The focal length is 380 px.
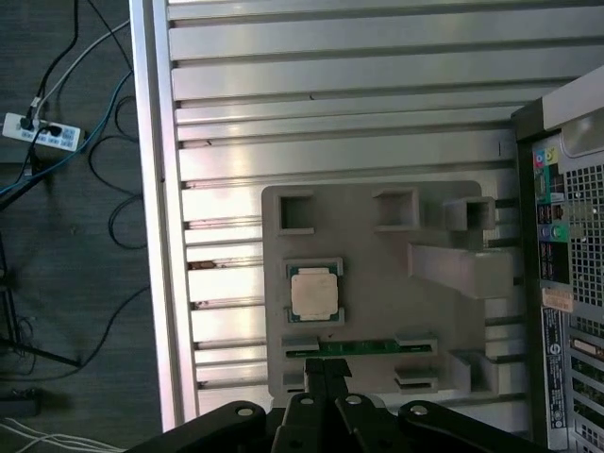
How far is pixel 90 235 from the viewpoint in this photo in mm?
1174

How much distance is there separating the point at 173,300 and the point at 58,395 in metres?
1.142

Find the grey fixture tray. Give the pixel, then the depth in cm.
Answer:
(377, 312), 36.7 cm

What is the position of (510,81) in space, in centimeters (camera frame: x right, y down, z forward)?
(21.2, -15.2, 37.5)

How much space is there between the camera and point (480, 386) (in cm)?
34.2

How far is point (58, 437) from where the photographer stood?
1.198 m

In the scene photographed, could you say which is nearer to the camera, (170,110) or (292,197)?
(292,197)

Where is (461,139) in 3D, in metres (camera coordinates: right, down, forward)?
(0.162, -0.093, 0.373)

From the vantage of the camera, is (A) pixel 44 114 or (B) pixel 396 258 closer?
(B) pixel 396 258

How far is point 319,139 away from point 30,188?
1.139 m

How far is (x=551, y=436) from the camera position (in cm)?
36.4

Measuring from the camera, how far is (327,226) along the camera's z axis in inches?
14.32

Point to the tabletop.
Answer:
(359, 94)

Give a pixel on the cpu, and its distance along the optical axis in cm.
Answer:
[313,293], 35.0 cm

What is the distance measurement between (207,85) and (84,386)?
3.951ft

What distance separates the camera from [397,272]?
14.45 inches

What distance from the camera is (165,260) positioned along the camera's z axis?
36.8cm

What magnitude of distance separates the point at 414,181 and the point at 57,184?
1191 mm

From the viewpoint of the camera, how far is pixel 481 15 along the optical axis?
37.1cm
